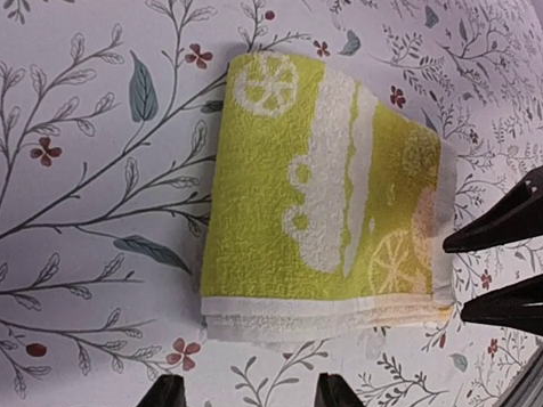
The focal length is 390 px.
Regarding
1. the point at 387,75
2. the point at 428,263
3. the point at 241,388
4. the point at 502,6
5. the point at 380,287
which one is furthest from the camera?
the point at 502,6

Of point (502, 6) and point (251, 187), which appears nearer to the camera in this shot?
point (251, 187)

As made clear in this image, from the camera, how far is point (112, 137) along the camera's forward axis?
0.15 metres

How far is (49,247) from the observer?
0.14 m

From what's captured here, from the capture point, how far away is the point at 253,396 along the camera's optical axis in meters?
0.17

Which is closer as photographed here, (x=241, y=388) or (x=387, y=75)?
(x=241, y=388)

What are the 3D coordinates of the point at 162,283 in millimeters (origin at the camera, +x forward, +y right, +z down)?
(157, -46, 34)

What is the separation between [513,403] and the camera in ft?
1.01

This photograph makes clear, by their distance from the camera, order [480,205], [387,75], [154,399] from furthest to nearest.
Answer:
[480,205]
[387,75]
[154,399]

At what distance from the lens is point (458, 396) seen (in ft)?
0.83

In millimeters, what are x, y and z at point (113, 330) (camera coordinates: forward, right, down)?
(143, -63, 52)

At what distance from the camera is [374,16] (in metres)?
0.26

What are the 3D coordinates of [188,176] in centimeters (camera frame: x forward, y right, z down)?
(17.0, -3.7, -1.2)

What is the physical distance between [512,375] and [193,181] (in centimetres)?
35.3

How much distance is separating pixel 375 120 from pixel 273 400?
154 millimetres

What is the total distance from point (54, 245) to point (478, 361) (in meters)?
0.31

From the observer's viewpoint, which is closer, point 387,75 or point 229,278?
point 229,278

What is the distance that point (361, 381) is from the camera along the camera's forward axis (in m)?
0.20

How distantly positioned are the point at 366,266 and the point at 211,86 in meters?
0.12

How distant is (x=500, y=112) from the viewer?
13.82 inches

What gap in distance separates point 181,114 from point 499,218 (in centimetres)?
17.3

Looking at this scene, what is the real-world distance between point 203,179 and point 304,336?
8.1cm

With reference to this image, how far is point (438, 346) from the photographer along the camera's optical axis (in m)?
0.25
